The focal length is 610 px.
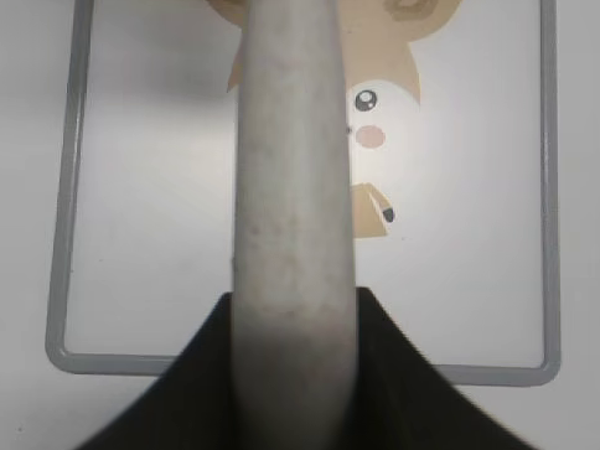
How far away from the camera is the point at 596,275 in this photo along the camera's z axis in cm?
28.0

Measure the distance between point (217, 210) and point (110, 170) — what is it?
5.0 centimetres

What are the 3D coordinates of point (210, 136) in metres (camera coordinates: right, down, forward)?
(-0.041, -0.040, 0.273)

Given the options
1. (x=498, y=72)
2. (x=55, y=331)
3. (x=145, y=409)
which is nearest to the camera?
(x=145, y=409)

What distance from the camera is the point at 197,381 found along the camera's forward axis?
0.09 metres

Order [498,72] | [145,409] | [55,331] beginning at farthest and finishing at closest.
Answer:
[498,72] > [55,331] > [145,409]

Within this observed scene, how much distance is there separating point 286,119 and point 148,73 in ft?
0.67

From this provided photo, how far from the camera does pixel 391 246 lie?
0.898ft

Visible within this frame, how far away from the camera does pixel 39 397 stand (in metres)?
0.26

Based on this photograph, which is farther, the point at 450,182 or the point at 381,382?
the point at 450,182

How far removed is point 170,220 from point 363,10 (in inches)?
5.23

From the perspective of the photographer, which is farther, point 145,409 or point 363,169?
point 363,169

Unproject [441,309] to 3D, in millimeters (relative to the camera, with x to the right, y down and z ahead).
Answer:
(63, 38, 272)

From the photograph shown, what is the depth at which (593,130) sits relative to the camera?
28.7 cm

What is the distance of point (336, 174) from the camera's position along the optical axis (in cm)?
9.2

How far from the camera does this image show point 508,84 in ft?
0.94

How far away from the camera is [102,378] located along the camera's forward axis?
266mm

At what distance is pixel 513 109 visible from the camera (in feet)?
0.93

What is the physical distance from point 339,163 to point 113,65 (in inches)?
8.35

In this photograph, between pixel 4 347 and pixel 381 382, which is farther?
pixel 4 347

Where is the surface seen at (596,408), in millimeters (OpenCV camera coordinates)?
(132, 82, 275)

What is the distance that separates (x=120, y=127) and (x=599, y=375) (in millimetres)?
241

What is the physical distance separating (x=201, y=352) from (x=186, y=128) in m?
0.20
